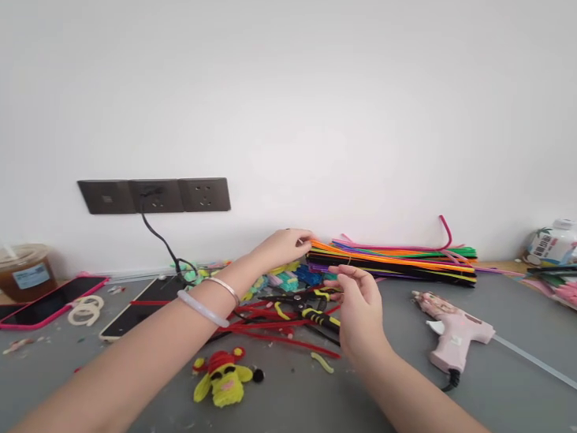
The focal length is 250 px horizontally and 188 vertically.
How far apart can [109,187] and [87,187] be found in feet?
0.114

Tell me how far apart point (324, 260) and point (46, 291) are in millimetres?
562

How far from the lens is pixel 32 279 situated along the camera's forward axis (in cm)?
45.4

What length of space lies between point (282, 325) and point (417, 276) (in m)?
0.258

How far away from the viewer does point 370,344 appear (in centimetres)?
25.8

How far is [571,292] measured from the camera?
41.0 cm

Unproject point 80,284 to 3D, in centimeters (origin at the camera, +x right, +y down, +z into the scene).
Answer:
(-44.6, 19.0, 53.9)

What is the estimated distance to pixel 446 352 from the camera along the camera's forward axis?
0.311 meters

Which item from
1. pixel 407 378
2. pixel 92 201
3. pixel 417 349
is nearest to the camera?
pixel 407 378

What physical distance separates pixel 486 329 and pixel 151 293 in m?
0.530

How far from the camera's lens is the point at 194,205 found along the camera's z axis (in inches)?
18.08

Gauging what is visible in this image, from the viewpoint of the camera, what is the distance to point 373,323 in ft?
0.909

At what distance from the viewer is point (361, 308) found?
0.928ft

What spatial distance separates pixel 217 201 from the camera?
455mm

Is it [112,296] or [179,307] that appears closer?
[179,307]

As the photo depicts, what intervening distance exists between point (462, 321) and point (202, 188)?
475mm

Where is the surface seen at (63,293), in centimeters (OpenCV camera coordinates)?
(-46.8, 20.9, 52.5)

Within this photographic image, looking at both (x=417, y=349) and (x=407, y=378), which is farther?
(x=417, y=349)

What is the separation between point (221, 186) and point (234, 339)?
0.311 m

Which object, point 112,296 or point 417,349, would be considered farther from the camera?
point 112,296

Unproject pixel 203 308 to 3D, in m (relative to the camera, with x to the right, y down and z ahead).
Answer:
(-0.087, 0.124, 0.262)

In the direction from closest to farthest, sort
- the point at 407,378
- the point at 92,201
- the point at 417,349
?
1. the point at 407,378
2. the point at 417,349
3. the point at 92,201

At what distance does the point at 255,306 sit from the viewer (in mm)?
414
